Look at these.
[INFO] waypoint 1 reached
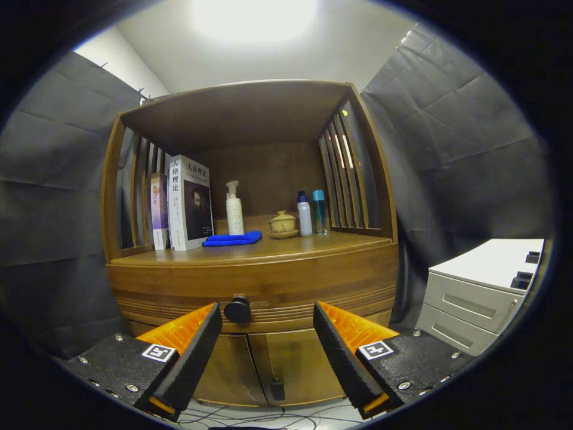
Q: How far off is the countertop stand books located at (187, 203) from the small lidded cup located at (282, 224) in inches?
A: 8.1 in
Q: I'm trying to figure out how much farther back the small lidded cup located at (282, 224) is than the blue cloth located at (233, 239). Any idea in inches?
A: 2.4 in
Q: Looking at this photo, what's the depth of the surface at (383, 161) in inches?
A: 11.5 in
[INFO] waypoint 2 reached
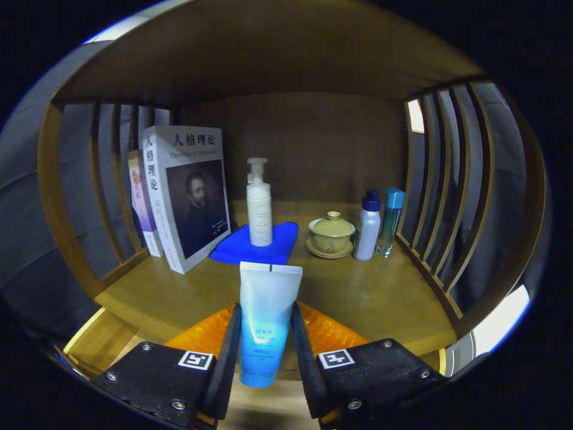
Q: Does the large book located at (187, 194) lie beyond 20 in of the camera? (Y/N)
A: N
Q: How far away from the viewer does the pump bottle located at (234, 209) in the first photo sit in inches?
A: 16.3 in
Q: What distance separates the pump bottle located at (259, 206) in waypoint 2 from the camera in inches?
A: 13.3 in
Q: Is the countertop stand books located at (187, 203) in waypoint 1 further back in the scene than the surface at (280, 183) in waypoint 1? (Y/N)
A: N
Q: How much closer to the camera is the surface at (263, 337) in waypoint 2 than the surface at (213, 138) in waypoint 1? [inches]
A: 15.1 in
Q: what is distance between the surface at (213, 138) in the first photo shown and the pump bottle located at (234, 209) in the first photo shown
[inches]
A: 10.5 in
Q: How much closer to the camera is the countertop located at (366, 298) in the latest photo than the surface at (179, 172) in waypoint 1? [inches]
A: 3.7 in
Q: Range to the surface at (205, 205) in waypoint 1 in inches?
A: 16.7 in
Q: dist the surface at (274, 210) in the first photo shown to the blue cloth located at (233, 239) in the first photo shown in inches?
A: 7.8 in
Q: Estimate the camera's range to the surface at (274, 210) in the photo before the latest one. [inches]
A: 21.0 in
